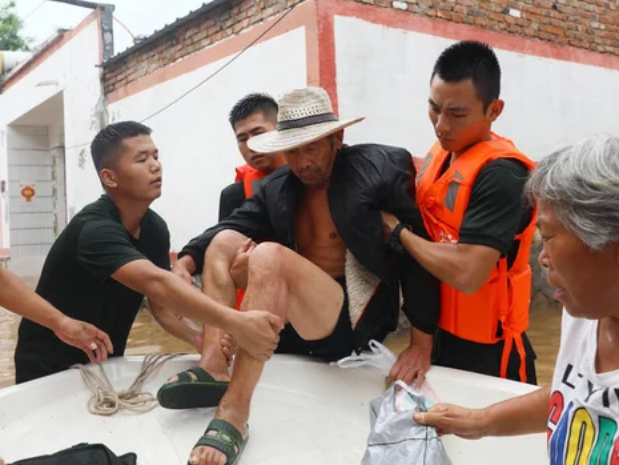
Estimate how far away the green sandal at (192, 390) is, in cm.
223.8
